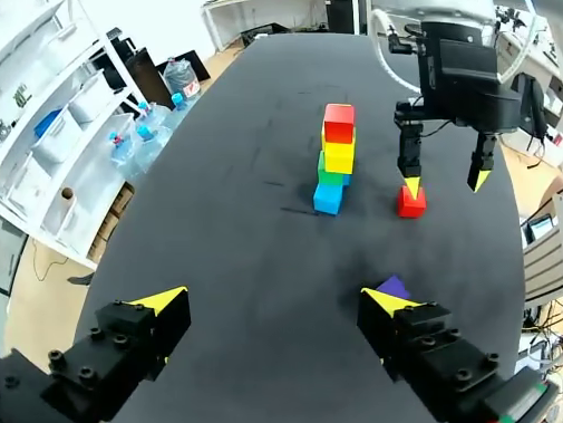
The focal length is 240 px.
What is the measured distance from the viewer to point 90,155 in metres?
1.31

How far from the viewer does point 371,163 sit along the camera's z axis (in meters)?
0.33

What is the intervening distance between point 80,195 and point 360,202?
1820mm

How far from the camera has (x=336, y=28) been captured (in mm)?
1769

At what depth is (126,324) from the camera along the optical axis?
0.197ft

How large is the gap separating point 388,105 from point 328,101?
0.12m

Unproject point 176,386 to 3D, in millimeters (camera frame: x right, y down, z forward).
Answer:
(-130, 224, 215)

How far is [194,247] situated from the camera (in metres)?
0.31

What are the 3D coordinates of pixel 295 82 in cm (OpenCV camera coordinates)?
(3.5, -28.9, 46.9)

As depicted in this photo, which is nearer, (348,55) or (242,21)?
(348,55)

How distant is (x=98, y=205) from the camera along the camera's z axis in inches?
48.82

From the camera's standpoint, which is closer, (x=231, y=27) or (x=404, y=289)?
(x=404, y=289)

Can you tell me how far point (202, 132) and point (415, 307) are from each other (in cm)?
45.7

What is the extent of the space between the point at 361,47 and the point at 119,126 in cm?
160.3

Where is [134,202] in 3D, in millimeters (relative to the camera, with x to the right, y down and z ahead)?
(-272, -15, 374)

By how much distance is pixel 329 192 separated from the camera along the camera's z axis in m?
0.28

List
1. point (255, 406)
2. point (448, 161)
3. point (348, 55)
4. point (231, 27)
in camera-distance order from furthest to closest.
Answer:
point (231, 27)
point (348, 55)
point (448, 161)
point (255, 406)

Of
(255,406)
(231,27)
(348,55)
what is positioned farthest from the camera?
(231,27)

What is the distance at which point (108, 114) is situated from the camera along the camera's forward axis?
107.7 cm

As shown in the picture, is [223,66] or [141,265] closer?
[141,265]

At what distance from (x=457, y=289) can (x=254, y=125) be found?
16.42 inches

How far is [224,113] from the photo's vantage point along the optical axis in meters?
0.45

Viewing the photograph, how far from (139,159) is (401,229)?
1.25 m
